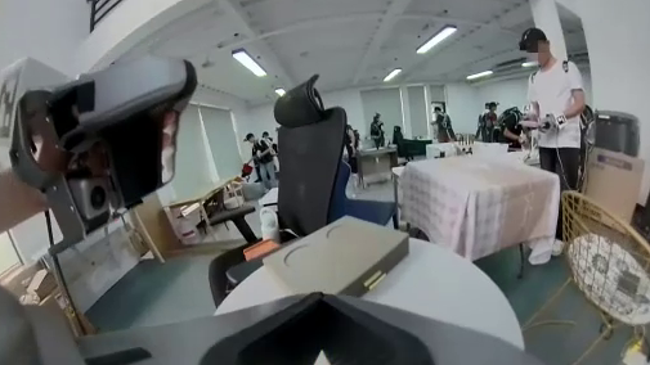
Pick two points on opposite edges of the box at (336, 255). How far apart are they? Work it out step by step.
Real span: about 26.9 cm
Opposite edges: (270, 255), (406, 255)
Apparent span = 406 - 270 = 136 px
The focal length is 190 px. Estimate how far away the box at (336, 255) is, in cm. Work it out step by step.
Distance = focal length * real span / apparent span = 190 * 26.9 / 136 = 37.6 cm
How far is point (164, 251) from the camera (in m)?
2.319
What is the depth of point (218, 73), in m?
3.164
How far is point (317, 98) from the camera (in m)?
0.655
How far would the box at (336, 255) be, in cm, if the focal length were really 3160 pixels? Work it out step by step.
Distance = focal length * real span / apparent span = 3160 * 26.9 / 136 = 625.0 cm
